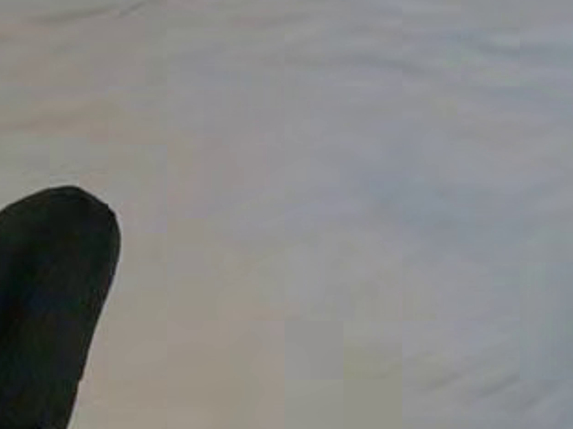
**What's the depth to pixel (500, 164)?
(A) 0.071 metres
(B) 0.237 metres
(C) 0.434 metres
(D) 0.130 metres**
(C) 0.434 metres

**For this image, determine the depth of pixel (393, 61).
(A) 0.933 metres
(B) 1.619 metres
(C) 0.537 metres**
(C) 0.537 metres

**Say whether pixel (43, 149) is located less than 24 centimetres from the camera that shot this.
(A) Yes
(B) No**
(B) No

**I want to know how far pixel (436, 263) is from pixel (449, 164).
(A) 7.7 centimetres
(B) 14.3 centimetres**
(A) 7.7 centimetres

